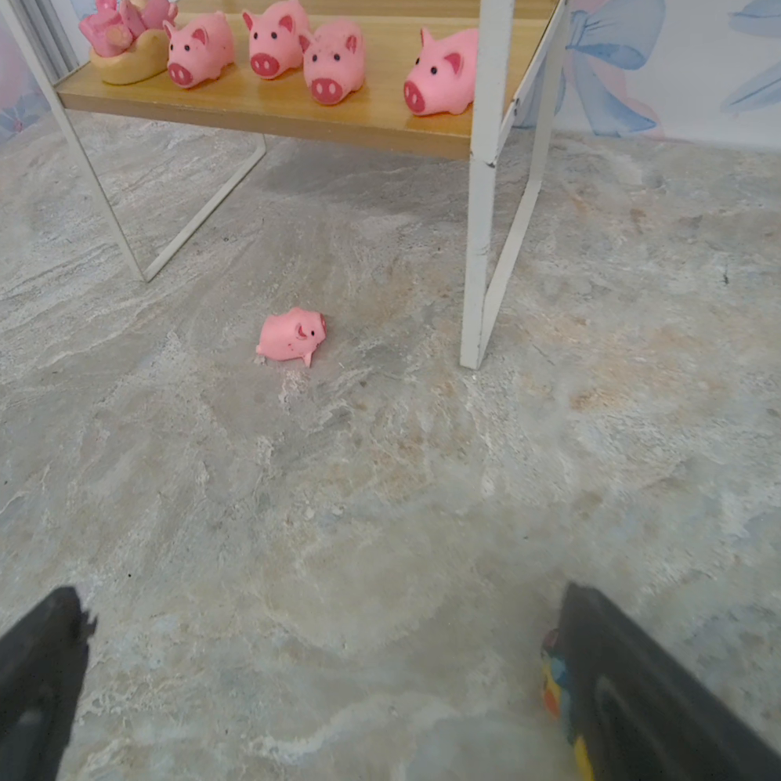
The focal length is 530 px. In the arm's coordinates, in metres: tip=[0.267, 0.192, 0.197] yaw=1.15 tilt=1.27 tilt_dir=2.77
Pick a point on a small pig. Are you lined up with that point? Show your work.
Small pig: at (439, 82)
Going straight down, the gripper lands at: (400, 779)
Error right in the image ≈ 0.046 m
Error up in the image ≈ 0.200 m
Image right, in the arm's axes = (cos(yaw), sin(yaw)) = (cos(1.15), sin(1.15)) = (0.408, 0.913)
Image up, in the arm's axes = (-sin(yaw), cos(yaw)) = (-0.913, 0.408)
Move = error right * image right + error up * image up = 0.046 * (0.408, 0.913) + 0.200 * (-0.913, 0.408) = (-0.164, 0.124) m
Target = tip + move = (0.267, 0.192) + (-0.164, 0.124) = (0.103, 0.316) m
Distance to move = sqrt((-0.164)^2 + 0.124^2) = 0.206 m
Lined up (within 0.02 m)? 0.206 >= 0.02, so no
